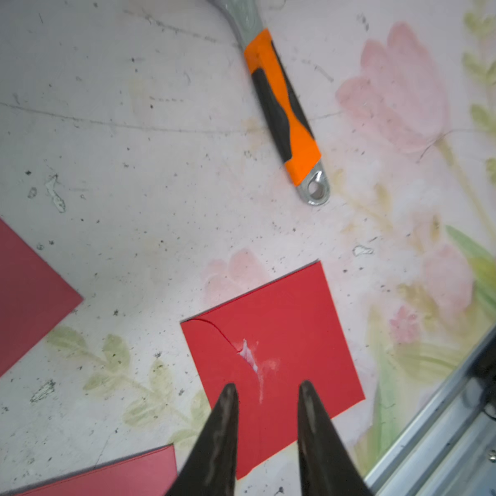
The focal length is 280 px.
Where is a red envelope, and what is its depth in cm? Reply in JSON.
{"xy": [289, 326], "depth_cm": 20.7}
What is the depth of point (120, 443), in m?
0.177
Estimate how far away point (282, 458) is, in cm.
20.4
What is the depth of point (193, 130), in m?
0.193
